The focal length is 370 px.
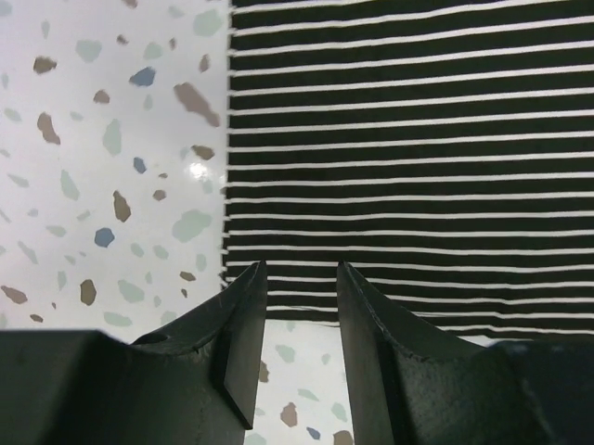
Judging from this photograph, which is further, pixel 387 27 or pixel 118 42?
pixel 118 42

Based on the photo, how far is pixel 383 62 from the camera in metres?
0.178

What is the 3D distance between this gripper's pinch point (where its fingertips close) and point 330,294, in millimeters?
75

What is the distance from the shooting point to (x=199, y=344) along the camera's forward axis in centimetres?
6.7

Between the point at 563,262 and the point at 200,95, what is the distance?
0.214 m

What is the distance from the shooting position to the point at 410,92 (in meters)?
0.180

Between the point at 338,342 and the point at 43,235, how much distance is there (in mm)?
208

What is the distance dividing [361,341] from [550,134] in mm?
155

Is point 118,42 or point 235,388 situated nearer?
point 235,388

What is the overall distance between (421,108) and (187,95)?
0.124m

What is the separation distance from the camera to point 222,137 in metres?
0.203

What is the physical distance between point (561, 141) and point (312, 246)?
13.6cm

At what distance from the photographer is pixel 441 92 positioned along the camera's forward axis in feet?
0.582

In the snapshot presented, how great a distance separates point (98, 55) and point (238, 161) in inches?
3.83

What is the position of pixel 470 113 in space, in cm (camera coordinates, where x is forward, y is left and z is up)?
(17.8, -8.1, 5.6)

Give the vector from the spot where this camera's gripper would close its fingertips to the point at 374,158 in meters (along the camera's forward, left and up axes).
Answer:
(0.042, -0.038, 0.055)

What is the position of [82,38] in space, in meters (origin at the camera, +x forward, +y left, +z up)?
(0.199, 0.123, 0.105)

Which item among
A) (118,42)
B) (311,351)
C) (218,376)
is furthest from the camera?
(311,351)

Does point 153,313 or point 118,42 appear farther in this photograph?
point 153,313

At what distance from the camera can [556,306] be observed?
19.8cm

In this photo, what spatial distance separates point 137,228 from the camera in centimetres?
22.8

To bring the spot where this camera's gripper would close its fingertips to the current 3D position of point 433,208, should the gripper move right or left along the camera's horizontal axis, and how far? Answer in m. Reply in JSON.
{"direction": "right", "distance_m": 0.070}

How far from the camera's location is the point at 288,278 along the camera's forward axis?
0.723ft

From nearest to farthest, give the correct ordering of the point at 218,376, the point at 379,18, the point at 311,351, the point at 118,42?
the point at 218,376, the point at 379,18, the point at 118,42, the point at 311,351

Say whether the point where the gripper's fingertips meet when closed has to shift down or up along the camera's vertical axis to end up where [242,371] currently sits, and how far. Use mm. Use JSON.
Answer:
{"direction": "down", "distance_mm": 18}

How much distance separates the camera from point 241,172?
206mm

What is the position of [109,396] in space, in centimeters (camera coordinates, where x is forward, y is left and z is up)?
(3.7, 2.0, -1.7)
